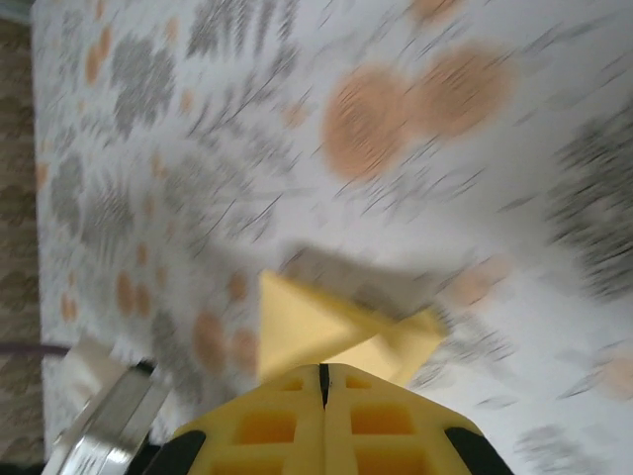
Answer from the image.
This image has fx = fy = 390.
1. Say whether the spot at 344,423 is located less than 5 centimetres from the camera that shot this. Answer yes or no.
No.
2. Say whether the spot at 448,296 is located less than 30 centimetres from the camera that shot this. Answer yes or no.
Yes.
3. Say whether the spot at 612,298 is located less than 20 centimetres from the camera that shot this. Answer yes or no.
Yes.
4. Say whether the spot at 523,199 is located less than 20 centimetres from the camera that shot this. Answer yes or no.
Yes.
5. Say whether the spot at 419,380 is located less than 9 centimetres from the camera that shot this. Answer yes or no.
No.
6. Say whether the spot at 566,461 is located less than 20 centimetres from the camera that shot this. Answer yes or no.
Yes.
